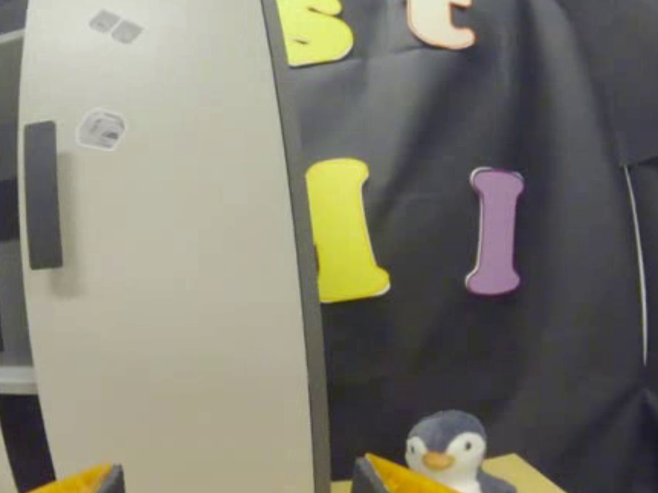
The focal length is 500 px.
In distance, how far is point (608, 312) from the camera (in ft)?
3.26

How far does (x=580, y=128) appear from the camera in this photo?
0.98 m

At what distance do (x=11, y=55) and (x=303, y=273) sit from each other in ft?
1.50

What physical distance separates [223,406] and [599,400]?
1006 millimetres

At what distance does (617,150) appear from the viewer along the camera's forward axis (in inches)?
37.95

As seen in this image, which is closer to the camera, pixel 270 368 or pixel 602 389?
pixel 270 368

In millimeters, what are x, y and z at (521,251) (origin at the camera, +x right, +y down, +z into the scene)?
(412, 6, 988)

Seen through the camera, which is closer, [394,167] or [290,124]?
[290,124]

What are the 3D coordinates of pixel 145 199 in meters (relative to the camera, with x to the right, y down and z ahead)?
(-0.153, -0.047, 0.391)

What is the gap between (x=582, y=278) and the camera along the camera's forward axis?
994 mm

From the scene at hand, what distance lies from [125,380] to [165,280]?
10.6 cm

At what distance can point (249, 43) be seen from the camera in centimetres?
42.8

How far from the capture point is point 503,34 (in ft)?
3.31

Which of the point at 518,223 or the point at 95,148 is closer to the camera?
the point at 95,148

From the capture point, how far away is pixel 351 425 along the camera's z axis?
97.1cm

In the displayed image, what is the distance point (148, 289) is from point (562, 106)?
1002mm

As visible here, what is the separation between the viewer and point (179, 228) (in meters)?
0.40

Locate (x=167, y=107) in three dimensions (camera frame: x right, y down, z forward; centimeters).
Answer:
(-13.9, -14.3, 40.4)

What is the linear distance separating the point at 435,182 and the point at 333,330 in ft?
1.28

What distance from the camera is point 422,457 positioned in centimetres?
50.5

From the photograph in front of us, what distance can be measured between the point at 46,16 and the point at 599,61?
42.97 inches
